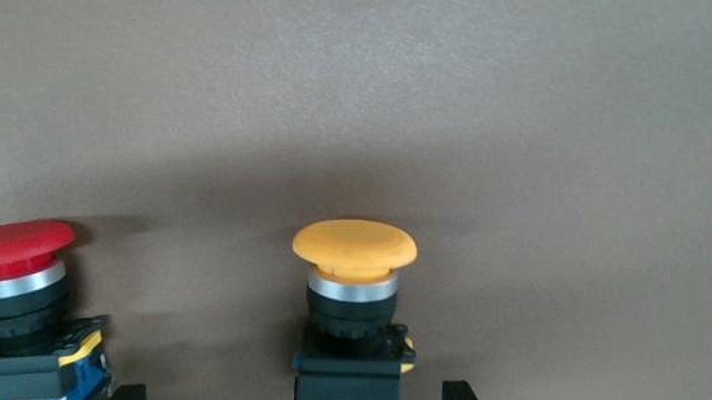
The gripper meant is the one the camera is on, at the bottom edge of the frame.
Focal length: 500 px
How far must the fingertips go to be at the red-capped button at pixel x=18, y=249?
around 100 mm
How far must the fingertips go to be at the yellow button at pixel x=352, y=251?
around 51 mm
